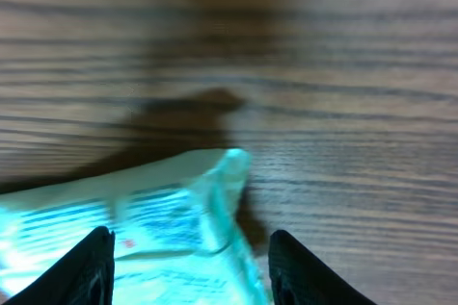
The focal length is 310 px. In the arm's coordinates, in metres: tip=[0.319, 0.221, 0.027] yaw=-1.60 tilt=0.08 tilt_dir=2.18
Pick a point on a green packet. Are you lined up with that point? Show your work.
Green packet: pixel (165, 202)
Spot straight below the gripper: (200, 231)
Offset right in the image: about -0.011 m
Offset up in the image: about 0.010 m
Image right, in the arm's axes = (cos(yaw), sin(yaw)) = (cos(-1.60), sin(-1.60)) = (-0.029, -1.000)
Image up, in the arm's axes = (-sin(yaw), cos(yaw)) = (1.000, -0.029)
Move = offset right * image right + offset up * image up = -0.011 * (-0.029, -1.000) + 0.010 * (1.000, -0.029) = (0.010, 0.011) m
Target = tip + move = (0.319, 0.221) + (0.010, 0.011) = (0.329, 0.232) m
Length of the move = sqrt(0.010^2 + 0.011^2) = 0.015 m
Lined up (within 0.02 m)? 0.015 < 0.02, so yes
